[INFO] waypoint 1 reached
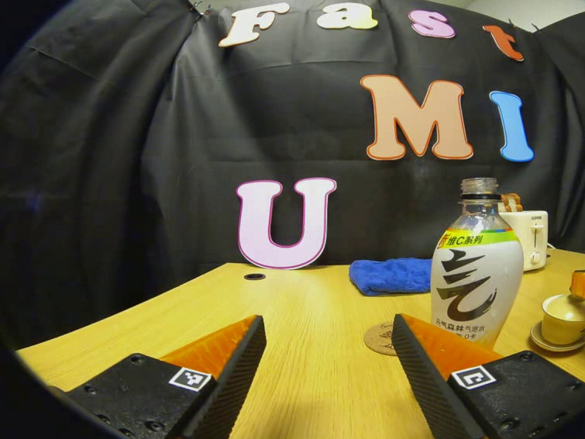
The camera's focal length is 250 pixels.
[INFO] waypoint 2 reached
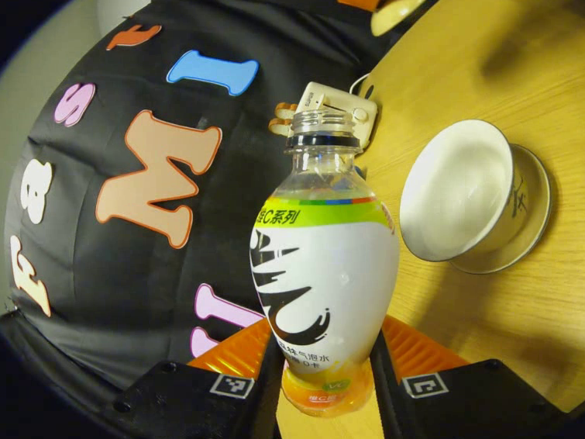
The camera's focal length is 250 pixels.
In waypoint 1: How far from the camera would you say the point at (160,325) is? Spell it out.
twenty-nine centimetres
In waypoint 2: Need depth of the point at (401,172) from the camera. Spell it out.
thirty centimetres
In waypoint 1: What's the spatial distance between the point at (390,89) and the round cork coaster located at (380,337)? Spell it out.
seventy-three centimetres
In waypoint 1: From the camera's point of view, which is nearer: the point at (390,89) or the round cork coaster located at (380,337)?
the round cork coaster located at (380,337)
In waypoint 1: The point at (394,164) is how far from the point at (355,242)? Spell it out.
twenty-seven centimetres
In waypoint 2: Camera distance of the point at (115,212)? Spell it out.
fifty-six centimetres
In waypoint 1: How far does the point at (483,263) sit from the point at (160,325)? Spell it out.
thirty-nine centimetres
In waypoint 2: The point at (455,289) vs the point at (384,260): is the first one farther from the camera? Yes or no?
yes
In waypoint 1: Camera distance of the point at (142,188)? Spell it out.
seventy-one centimetres
